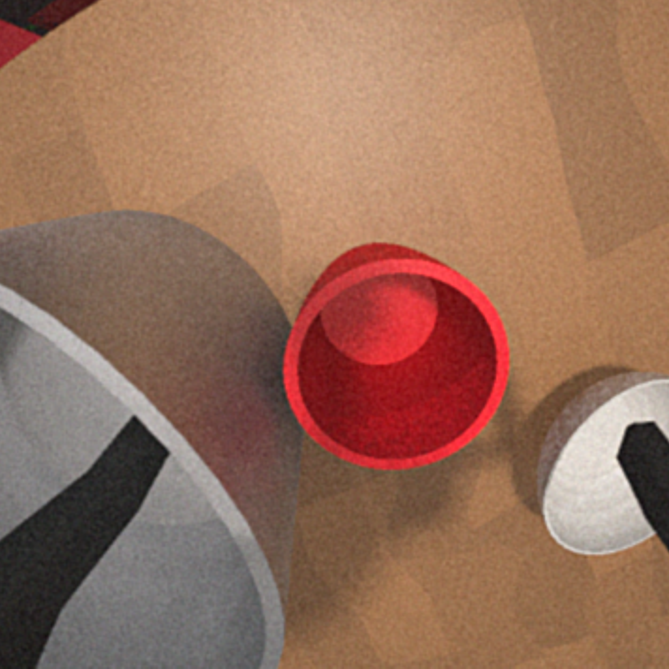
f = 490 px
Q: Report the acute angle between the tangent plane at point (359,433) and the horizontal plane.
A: 89°
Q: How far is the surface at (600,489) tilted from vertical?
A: 40°
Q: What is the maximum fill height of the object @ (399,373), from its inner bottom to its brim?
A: 6.3 centimeters
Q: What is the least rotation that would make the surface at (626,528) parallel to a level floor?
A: 78°
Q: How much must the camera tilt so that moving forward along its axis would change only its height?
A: 18°
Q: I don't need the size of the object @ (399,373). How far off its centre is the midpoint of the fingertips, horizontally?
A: 0.8 centimeters
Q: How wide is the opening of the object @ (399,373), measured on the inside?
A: 5.2 centimeters
